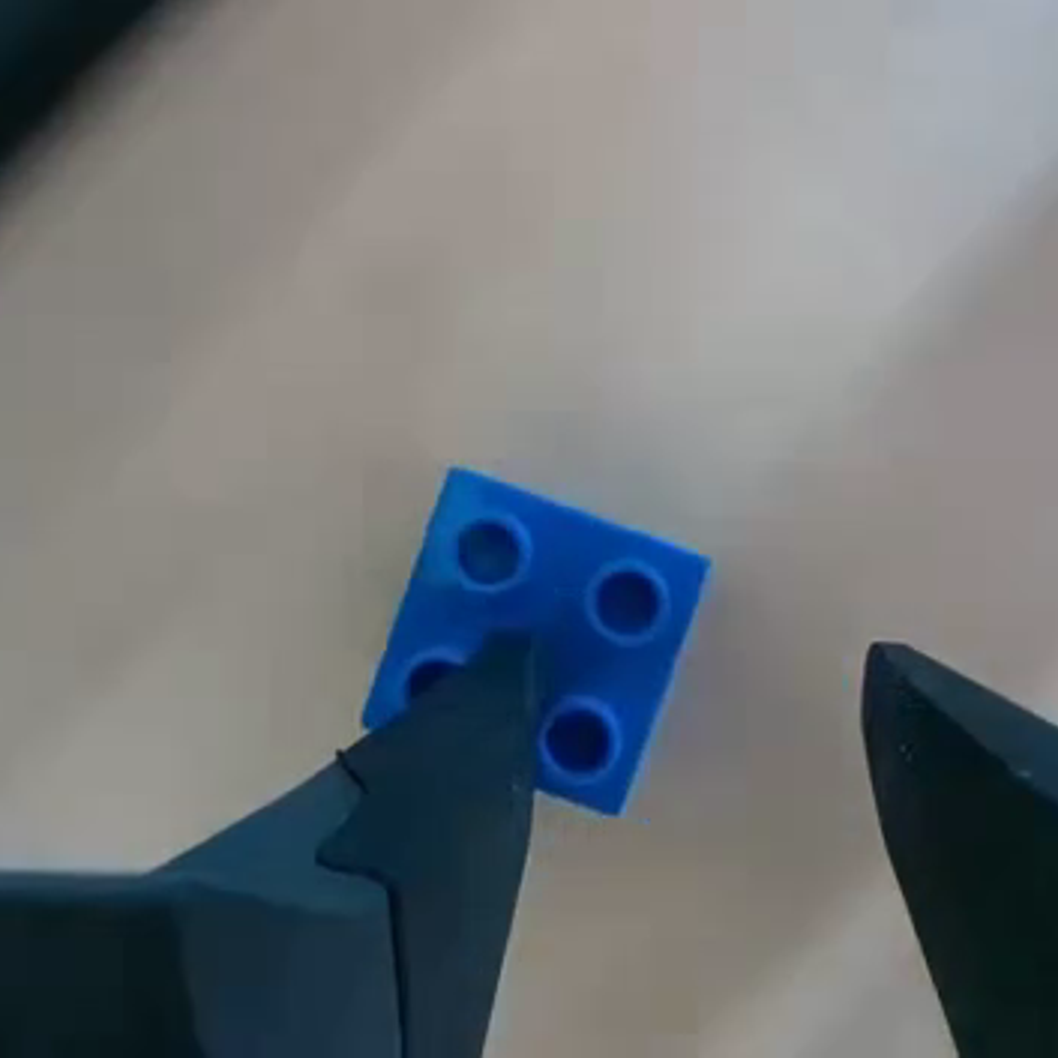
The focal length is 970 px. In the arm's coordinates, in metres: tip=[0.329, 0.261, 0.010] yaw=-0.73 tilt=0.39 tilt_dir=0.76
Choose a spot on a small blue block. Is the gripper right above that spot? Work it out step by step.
Small blue block: at (531, 567)
Going straight down, the gripper lands at: (687, 684)
Offset right in the image ≈ -0.018 m
Offset up in the image ≈ 0.014 m
Image right, in the arm's axes = (cos(yaw), sin(yaw)) = (cos(-0.73), sin(-0.73)) = (0.745, -0.667)
Image up, in the arm's axes = (-sin(yaw), cos(yaw)) = (0.667, 0.745)
Move = offset right × image right + offset up × image up = -0.018 × (0.745, -0.667) + 0.014 × (0.667, 0.745) = (-0.004, 0.022) m
Goal = tip + move = (0.329, 0.261) + (-0.004, 0.022) = (0.325, 0.283) m
Distance to move = √((-0.004)² + 0.022²) = 0.022 m
Lined up (within 0.02 m)? 0.022 ≥ 0.02, so no
